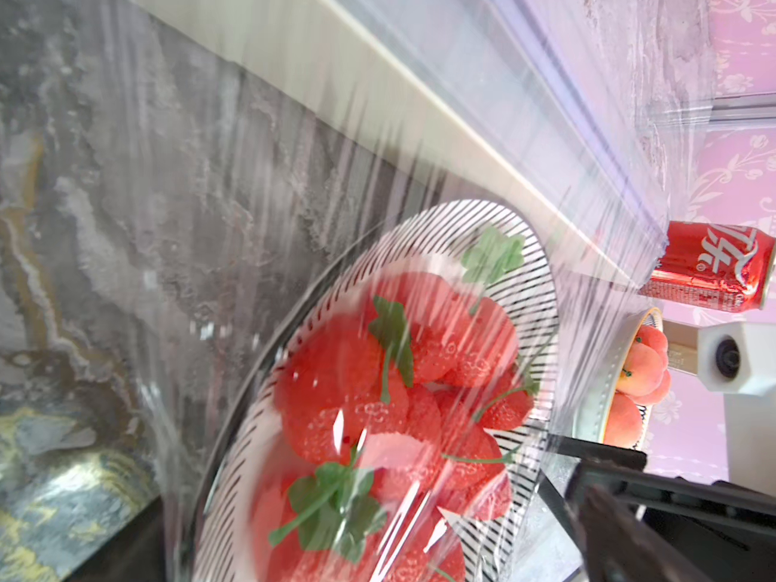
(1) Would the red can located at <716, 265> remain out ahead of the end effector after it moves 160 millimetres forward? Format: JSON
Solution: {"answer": true}
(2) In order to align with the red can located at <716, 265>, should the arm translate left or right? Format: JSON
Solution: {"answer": "right"}
